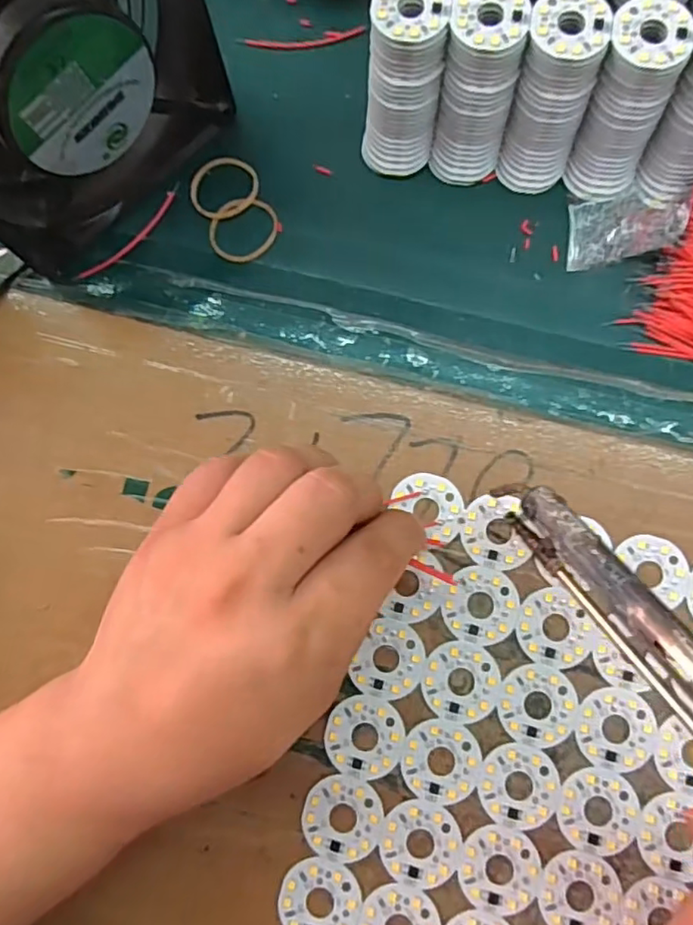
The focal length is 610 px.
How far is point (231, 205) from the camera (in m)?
0.280
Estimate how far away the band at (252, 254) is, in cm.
27.9
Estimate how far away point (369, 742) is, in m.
0.235
